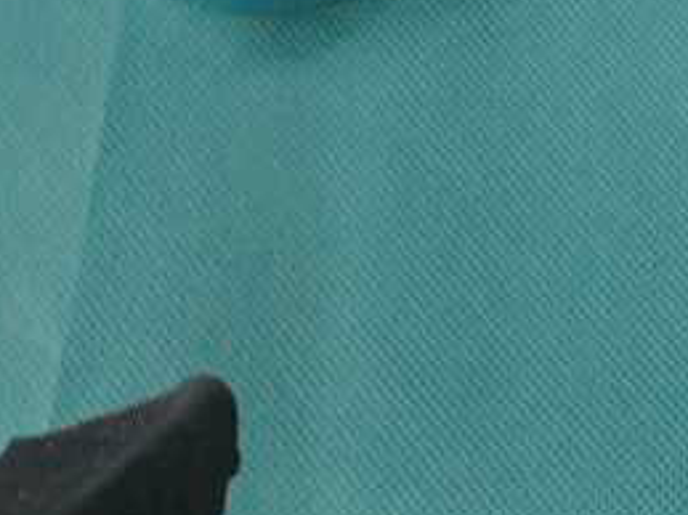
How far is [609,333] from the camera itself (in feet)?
0.850

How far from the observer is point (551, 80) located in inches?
10.86

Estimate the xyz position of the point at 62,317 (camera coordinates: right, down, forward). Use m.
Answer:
(-0.043, 0.009, 0.269)

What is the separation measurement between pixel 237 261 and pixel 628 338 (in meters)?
0.061

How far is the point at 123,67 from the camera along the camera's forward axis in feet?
0.932

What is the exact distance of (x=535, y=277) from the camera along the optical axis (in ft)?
0.865

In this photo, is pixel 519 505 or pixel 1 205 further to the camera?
pixel 1 205

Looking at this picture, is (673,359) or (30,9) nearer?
(673,359)

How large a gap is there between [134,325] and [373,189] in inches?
1.66

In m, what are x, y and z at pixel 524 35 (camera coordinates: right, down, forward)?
(0.029, -0.036, 0.279)

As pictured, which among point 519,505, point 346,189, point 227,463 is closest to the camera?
point 227,463

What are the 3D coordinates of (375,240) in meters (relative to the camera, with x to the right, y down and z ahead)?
(0.005, -0.003, 0.269)

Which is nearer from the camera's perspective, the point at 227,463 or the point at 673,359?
the point at 227,463

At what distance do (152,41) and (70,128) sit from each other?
0.020 meters

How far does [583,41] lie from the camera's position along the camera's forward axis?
0.911 ft

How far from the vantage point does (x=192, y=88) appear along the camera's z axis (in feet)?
0.923

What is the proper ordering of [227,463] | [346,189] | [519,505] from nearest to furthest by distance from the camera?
[227,463]
[519,505]
[346,189]

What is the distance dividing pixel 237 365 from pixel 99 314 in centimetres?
2.3

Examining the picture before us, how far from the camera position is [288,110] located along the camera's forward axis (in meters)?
0.278

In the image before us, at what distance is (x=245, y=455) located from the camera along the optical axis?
0.845ft

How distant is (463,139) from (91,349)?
0.066 metres

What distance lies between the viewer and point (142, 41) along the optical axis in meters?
0.286

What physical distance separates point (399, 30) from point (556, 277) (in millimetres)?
49
